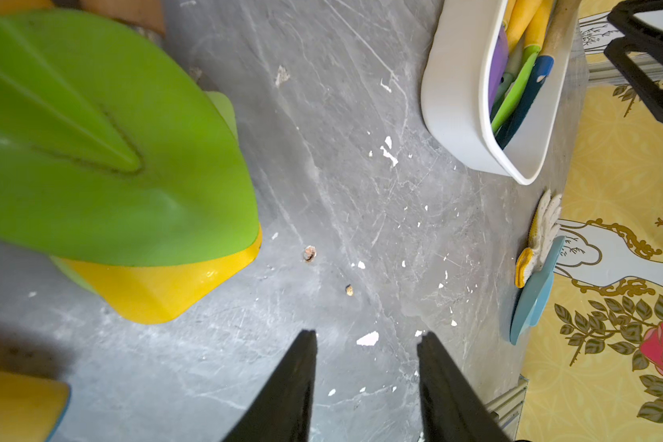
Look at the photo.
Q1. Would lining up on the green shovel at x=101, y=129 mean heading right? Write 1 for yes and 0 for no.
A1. 0

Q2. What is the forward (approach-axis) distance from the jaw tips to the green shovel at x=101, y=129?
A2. approx. 2.0 cm

